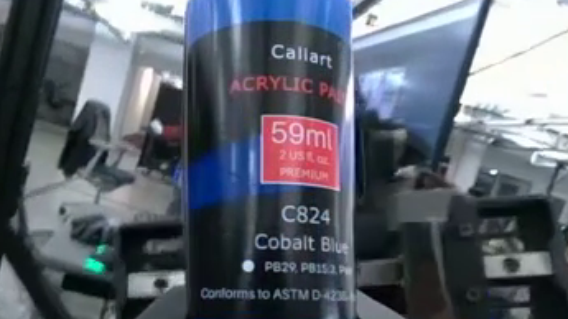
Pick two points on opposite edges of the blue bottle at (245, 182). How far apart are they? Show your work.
True size ≈ 3.0 cm
Endpoints: (185, 182), (353, 182)
Size in pixels = 353 − 185 = 168 px
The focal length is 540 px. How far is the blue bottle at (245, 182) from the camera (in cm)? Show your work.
Depth = focal length × true size / size in pixels = 540 × 3.0 / 168 = 9.6 cm
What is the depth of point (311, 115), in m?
0.092
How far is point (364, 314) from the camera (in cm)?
8.9
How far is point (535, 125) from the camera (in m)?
4.889
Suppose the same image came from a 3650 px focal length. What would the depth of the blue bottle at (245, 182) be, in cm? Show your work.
Depth = focal length × true size / size in pixels = 3650 × 3.0 / 168 = 65.2 cm
